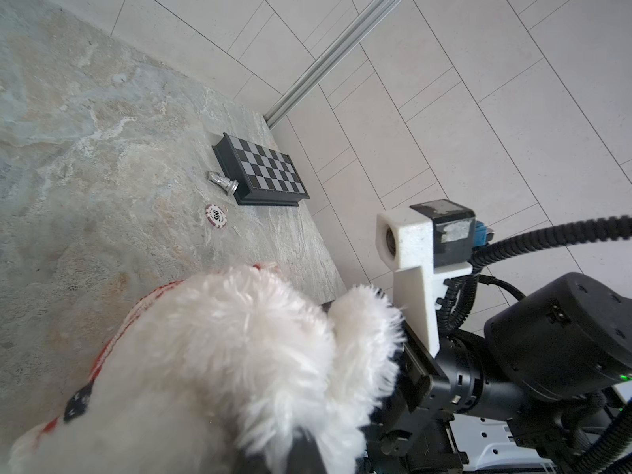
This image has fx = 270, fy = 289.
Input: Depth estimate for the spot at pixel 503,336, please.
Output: The spot at pixel 503,336 sits about 20.3cm away.
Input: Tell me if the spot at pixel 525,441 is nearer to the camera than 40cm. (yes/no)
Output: Yes
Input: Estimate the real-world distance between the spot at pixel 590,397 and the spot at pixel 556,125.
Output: Approximately 58.2cm.
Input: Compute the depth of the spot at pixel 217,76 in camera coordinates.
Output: Roughly 61.5cm from the viewpoint.
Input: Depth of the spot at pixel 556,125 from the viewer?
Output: Somewhere near 61.1cm.
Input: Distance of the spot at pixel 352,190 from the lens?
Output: The spot at pixel 352,190 sits about 77.7cm away.
